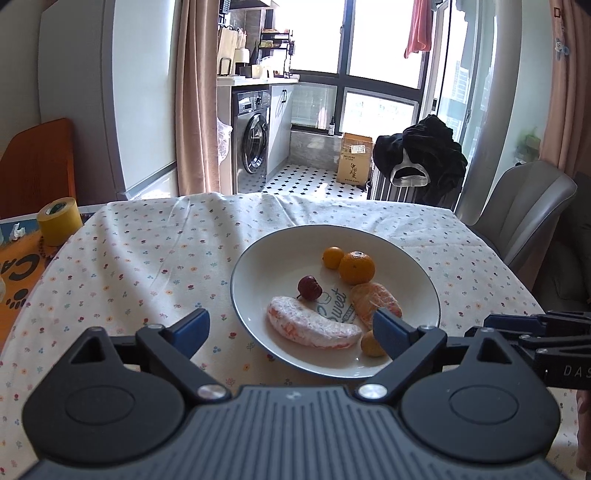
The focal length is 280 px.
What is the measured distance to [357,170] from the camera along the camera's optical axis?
2.40m

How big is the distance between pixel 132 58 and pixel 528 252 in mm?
1502

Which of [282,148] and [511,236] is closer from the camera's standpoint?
[511,236]

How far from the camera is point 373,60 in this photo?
210.9 centimetres

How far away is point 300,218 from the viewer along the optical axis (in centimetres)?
43.5

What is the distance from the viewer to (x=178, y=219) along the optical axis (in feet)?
1.33

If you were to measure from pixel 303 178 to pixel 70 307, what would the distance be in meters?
2.43

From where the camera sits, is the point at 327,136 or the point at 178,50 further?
the point at 327,136

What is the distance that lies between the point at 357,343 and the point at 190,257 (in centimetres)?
22.3

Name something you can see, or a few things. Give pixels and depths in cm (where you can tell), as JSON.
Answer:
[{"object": "small yellow fruit", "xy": [371, 344]}, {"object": "yellow tape roll", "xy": [59, 220], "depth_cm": 31.2}, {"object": "grey chair", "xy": [532, 207]}, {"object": "dark red fruit", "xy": [309, 287], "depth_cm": 27.6}, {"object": "white plate", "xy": [281, 259], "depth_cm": 30.9}]

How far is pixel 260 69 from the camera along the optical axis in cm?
167.8

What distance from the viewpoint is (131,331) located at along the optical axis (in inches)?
8.94

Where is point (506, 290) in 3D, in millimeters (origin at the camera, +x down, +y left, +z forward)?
(67, -323, 317)

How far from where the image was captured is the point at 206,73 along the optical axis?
3.218 feet

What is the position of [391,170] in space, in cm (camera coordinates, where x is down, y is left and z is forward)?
(-34.1, -44.6, 114.5)

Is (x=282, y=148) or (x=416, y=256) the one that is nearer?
(x=416, y=256)

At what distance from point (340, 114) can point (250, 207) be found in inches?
98.54

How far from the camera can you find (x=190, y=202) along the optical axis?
1.491 feet
